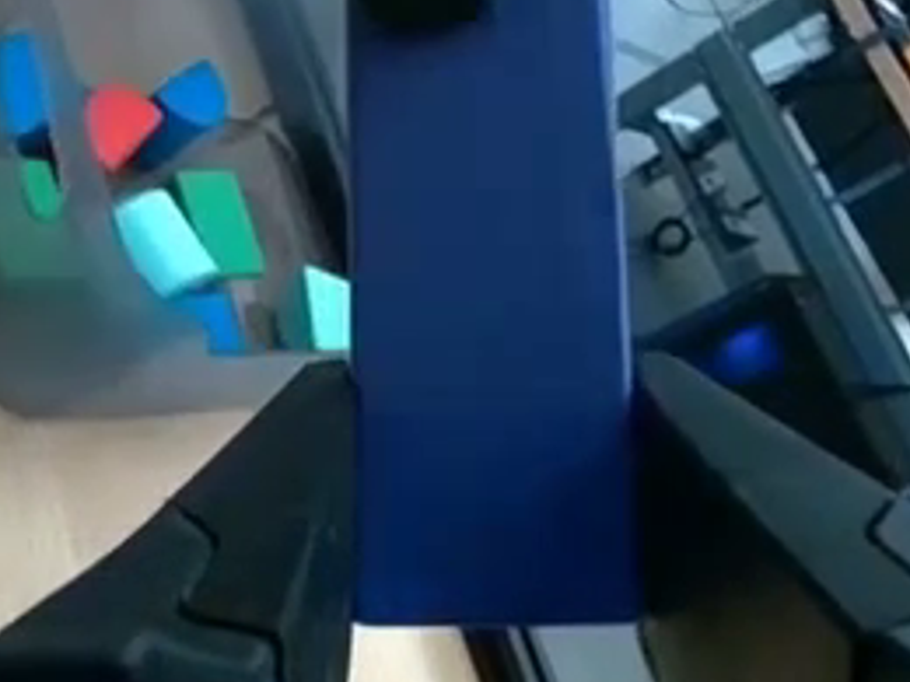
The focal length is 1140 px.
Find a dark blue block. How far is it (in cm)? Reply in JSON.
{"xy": [491, 295], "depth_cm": 10.0}
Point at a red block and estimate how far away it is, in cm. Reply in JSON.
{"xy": [120, 110], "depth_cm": 36.6}
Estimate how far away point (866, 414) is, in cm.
215.4
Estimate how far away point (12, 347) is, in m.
0.305
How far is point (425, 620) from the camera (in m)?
0.095
